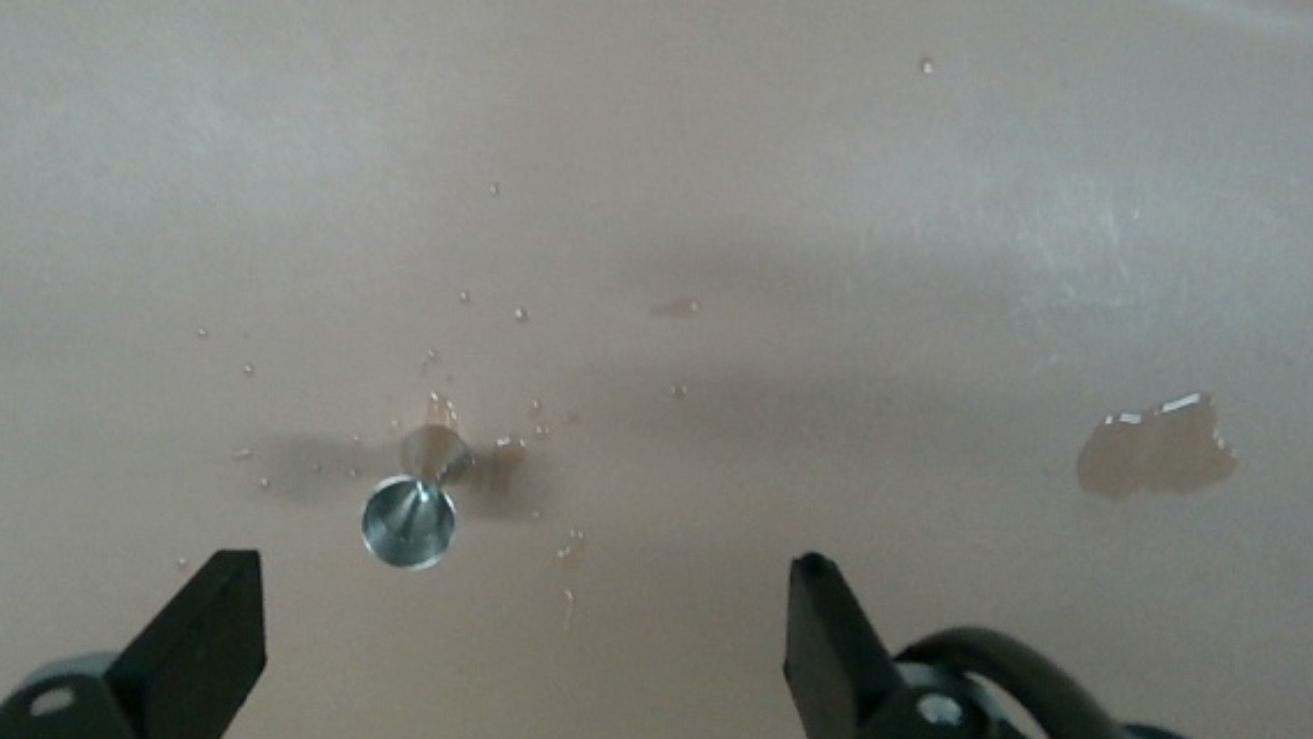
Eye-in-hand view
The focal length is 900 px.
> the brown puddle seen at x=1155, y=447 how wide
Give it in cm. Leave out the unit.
6
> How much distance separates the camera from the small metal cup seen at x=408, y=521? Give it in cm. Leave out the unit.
45
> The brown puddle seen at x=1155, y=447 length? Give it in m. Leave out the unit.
0.10
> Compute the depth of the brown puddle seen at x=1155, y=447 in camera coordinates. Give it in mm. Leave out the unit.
598
